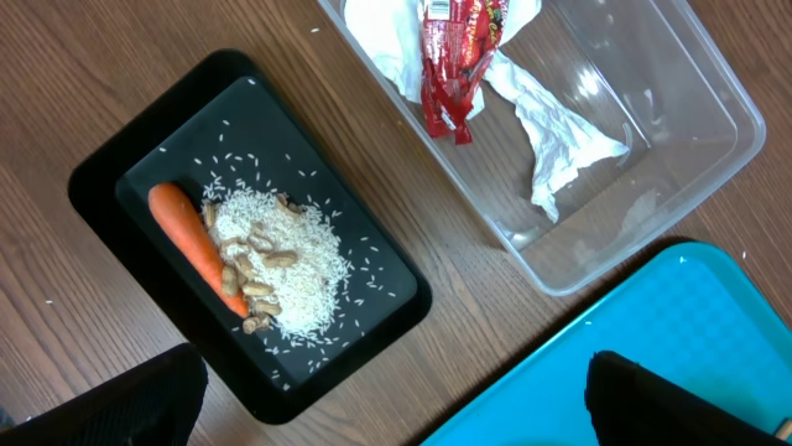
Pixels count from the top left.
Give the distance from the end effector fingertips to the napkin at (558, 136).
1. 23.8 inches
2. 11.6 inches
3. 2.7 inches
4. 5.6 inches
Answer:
2. 11.6 inches
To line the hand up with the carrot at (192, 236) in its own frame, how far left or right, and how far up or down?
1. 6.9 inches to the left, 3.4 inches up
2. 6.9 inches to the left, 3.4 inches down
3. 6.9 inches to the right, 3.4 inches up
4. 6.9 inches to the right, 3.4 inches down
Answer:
2. 6.9 inches to the left, 3.4 inches down
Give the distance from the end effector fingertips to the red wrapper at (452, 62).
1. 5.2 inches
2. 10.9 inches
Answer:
2. 10.9 inches
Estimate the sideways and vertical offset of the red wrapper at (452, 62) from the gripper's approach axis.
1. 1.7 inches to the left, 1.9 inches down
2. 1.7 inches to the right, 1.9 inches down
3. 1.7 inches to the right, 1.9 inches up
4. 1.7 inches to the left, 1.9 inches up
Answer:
3. 1.7 inches to the right, 1.9 inches up
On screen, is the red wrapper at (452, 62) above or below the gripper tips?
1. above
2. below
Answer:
1. above
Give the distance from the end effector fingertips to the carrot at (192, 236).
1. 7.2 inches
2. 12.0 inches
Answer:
2. 12.0 inches
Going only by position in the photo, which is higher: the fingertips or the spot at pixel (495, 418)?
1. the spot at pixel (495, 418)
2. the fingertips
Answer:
2. the fingertips
